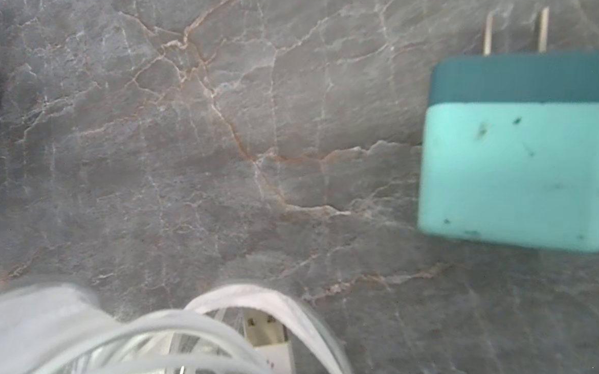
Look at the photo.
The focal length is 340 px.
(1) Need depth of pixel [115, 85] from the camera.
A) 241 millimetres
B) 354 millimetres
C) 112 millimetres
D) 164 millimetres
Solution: D
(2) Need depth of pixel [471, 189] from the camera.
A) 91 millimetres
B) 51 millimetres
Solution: A
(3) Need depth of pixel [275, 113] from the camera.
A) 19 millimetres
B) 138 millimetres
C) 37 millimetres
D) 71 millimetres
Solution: B
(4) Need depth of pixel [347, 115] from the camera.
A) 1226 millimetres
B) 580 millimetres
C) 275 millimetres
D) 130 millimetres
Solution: D
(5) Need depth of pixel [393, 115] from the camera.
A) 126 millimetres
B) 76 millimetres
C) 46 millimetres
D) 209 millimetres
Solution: A
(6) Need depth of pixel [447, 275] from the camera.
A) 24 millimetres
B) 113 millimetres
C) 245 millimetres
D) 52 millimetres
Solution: B
